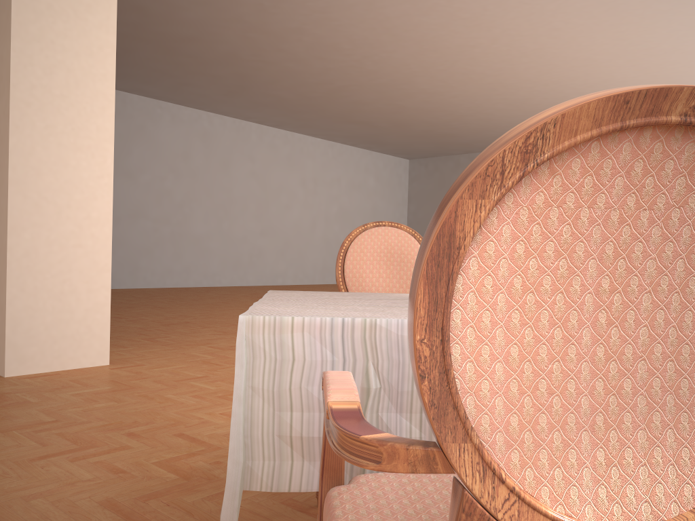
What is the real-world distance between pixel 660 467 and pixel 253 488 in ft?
2.31

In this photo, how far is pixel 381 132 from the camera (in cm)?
1546

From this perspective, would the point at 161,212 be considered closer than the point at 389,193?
Yes

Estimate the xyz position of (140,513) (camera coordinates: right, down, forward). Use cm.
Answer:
(-62, 73, 180)

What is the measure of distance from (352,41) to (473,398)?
29.9 ft

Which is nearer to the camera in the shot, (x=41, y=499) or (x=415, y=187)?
(x=41, y=499)

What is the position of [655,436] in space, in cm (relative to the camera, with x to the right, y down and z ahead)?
(28, 15, 54)

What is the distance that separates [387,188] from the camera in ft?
61.6

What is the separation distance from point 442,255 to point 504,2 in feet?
26.0

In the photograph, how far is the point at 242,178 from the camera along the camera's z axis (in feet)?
47.7

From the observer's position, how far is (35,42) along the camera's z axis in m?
3.69

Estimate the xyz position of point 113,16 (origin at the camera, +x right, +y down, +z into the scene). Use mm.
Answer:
(-1579, -1693, 4053)

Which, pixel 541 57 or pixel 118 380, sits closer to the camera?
pixel 118 380

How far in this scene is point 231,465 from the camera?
1.03 metres

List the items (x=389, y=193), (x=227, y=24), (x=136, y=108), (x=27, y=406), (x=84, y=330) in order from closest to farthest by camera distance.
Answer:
1. (x=27, y=406)
2. (x=84, y=330)
3. (x=227, y=24)
4. (x=136, y=108)
5. (x=389, y=193)

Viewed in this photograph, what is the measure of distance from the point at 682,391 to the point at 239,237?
14311mm

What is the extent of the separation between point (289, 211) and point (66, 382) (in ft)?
40.6

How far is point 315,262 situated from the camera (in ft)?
54.2

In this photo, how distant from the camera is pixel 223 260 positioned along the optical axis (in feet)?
46.6

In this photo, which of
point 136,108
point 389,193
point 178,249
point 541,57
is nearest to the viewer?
point 541,57

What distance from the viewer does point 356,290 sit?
2287 mm

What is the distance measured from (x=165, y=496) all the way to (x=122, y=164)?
37.4 feet

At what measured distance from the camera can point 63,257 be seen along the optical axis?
3861 mm
